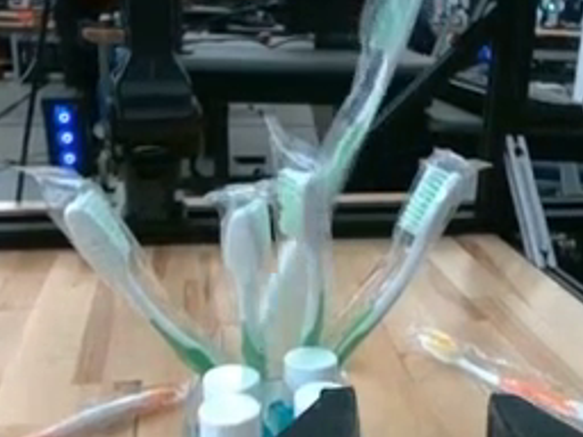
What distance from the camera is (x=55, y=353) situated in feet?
1.463

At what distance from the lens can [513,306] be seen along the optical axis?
499 millimetres

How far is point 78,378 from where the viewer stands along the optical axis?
42.2 centimetres

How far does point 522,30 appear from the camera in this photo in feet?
2.340

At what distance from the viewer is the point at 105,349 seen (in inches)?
17.75

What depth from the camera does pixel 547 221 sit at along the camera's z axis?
0.676 m

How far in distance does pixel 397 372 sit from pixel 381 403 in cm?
3.2

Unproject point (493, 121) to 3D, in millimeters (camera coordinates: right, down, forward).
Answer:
(203, -96, 738)

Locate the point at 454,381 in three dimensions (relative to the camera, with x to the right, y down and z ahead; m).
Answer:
(0.093, 0.093, 0.407)

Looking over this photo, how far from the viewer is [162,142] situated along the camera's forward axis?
0.668 m

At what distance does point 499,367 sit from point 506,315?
0.068m

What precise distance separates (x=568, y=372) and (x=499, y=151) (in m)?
0.356

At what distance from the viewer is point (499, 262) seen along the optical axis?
0.563 metres

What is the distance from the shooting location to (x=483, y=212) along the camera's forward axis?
0.701m

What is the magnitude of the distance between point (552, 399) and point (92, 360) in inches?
10.45

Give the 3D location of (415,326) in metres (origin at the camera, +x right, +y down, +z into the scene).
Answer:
(0.080, 0.070, 0.464)
